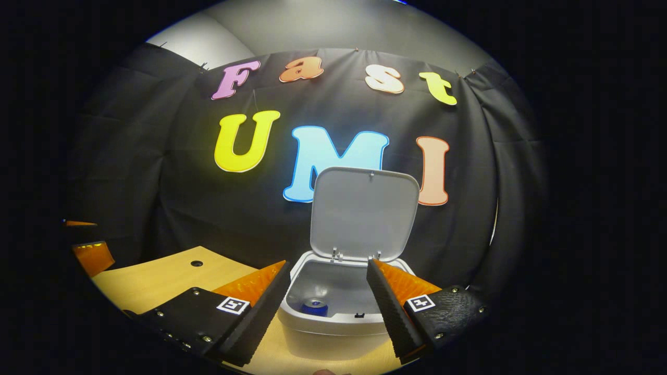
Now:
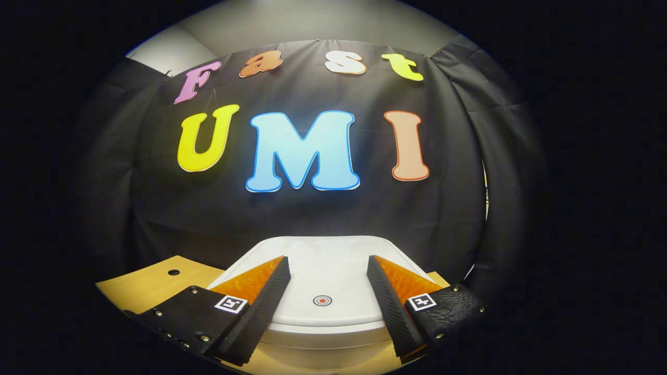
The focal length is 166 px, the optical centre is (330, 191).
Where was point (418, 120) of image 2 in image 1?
[446, 147]
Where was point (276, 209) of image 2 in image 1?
[307, 217]
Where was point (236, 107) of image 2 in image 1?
[277, 114]
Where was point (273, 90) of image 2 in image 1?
[313, 101]
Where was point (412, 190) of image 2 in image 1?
[430, 214]
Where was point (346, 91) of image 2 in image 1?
[383, 111]
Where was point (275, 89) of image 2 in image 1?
[316, 100]
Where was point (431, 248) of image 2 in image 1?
[436, 267]
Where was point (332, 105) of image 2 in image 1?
[370, 125]
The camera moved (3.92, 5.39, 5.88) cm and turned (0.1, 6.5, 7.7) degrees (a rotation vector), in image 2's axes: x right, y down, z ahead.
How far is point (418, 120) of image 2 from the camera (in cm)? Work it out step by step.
Same point in image 1: (446, 147)
Lens distortion: too large to triangulate
Depth by eye: about 53.1 cm
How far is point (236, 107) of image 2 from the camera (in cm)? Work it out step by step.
Same point in image 1: (277, 114)
Lens distortion: too large to triangulate
Depth by eye: about 48.6 cm
